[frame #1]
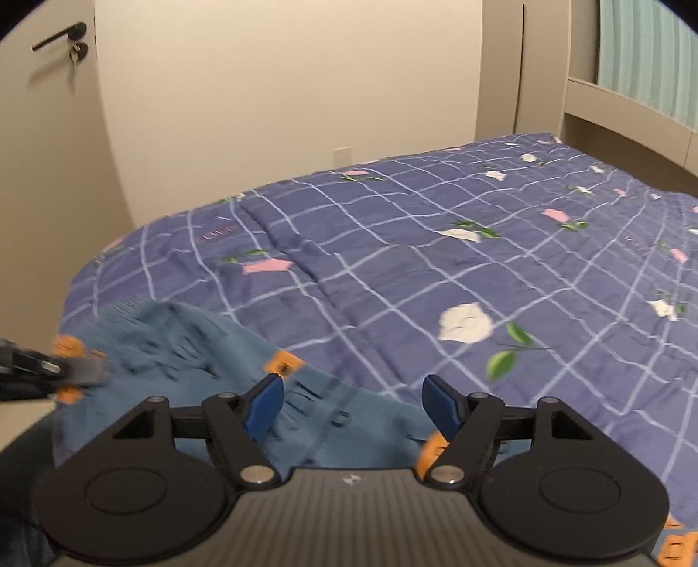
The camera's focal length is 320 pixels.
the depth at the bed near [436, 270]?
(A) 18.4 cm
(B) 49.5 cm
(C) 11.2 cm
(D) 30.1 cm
D

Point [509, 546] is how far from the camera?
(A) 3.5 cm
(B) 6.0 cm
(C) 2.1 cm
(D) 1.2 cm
A

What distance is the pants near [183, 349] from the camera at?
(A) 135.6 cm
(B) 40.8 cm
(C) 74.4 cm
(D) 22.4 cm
D

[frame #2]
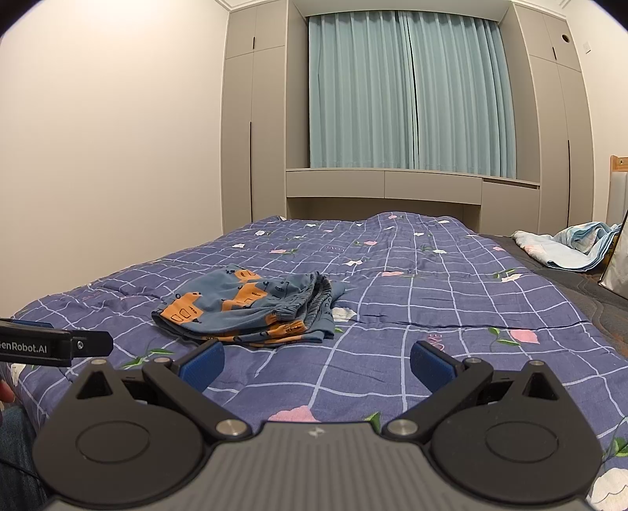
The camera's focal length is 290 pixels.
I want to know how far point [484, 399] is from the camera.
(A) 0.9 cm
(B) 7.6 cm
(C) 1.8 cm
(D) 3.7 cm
B

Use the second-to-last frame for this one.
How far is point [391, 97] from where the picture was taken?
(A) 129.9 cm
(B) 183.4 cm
A

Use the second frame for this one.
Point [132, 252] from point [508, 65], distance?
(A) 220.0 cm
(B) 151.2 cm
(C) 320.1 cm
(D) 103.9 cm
C

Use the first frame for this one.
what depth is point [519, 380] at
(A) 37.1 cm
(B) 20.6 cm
B

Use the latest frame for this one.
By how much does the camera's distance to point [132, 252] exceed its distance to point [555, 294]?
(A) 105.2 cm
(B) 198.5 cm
A

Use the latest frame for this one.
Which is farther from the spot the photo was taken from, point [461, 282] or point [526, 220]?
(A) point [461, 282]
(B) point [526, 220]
B

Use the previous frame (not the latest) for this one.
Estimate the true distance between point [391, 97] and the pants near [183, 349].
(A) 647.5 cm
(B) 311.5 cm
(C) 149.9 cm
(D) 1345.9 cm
C

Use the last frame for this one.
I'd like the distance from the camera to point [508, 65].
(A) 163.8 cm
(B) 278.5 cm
A

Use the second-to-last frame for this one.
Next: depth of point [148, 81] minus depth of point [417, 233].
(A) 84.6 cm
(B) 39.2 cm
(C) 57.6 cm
B

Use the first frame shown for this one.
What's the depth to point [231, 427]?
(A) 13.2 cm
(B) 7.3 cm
B

